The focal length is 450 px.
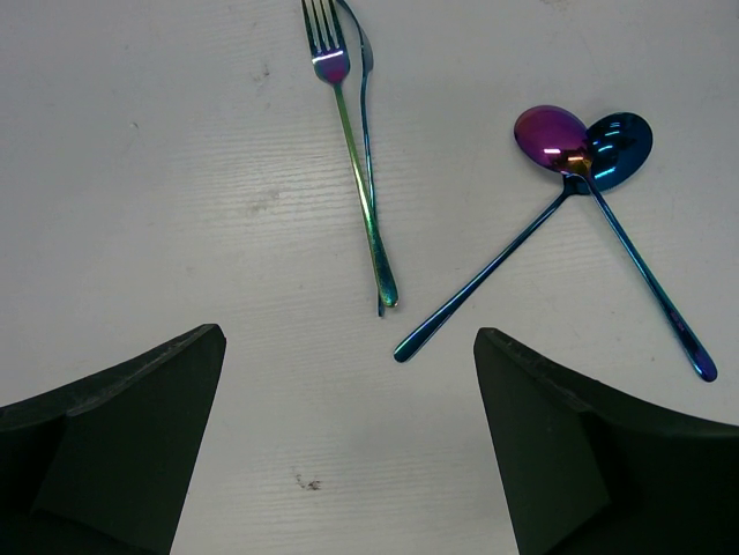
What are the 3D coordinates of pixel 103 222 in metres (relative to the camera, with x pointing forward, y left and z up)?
(0.304, 0.177, 0.042)

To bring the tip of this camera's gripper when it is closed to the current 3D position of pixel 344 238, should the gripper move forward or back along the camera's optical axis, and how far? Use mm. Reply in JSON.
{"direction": "forward", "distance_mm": 146}

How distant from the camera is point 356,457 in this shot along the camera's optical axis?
295 millimetres

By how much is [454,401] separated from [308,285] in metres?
0.121

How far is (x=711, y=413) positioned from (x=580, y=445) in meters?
0.281

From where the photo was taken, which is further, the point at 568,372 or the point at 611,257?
the point at 611,257

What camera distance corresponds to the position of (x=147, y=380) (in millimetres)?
99

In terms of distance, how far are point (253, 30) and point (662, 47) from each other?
0.878ft

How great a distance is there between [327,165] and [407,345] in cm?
12.8

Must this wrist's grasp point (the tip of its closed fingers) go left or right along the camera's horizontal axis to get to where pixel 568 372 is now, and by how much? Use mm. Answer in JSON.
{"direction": "right", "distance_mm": 51}

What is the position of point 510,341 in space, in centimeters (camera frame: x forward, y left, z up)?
(12.5, -4.0, -1.6)

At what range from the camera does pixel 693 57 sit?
28.7 cm

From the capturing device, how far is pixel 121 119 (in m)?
0.304

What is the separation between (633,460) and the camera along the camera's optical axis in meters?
0.062

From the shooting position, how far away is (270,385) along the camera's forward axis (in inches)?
11.71

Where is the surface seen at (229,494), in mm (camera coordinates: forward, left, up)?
(299, 90, -139)

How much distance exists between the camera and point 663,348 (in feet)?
0.936

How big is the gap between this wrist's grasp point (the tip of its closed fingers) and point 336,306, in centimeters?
14.7

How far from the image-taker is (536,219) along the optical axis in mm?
290

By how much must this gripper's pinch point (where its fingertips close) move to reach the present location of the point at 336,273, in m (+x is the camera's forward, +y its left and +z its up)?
(0.146, 0.013, 0.024)

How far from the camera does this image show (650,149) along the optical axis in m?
0.267

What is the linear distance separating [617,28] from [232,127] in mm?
260

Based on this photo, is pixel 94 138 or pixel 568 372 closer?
pixel 568 372

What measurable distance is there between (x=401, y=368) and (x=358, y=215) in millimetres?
103
